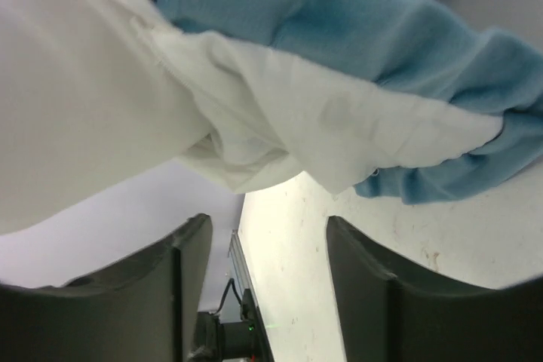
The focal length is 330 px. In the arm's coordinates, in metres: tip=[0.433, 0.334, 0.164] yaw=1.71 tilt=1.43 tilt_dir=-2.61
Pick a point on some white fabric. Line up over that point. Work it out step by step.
White fabric: at (97, 93)
Going straight down, the gripper lands at: (495, 233)
Gap right in the image ≈ -0.013 m
Gap up in the image ≈ 0.056 m
Image right, in the arm's axes = (cos(yaw), sin(yaw)) = (cos(1.71), sin(1.71)) = (-0.139, 0.990)
Image up, in the arm's axes = (-sin(yaw), cos(yaw)) = (-0.990, -0.139)
Move = gap right · image right + gap up · image up = -0.013 · (-0.139, 0.990) + 0.056 · (-0.990, -0.139) = (-0.054, -0.021) m
Goal = tip + move = (0.433, 0.334) + (-0.054, -0.021) = (0.379, 0.313) m
Distance to move = √((-0.054)² + (-0.021)²) = 0.058 m
Already lined up (within 0.02 m)? 0.058 ≥ 0.02, so no
